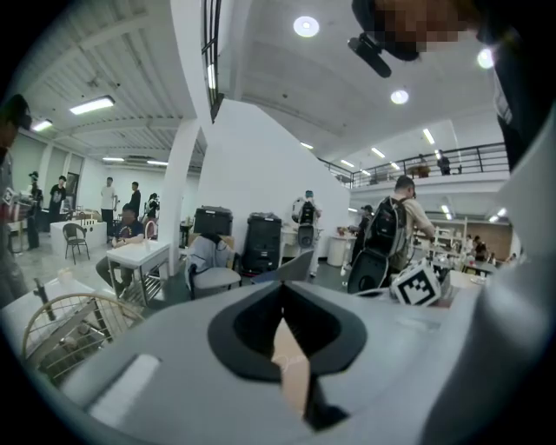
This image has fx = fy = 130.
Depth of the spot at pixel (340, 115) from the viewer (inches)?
173.2
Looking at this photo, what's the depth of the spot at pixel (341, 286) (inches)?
78.0
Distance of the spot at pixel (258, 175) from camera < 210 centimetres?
no
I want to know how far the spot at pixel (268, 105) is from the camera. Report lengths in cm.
470.6
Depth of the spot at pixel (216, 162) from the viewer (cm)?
238.1
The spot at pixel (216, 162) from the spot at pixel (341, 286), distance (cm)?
331.9
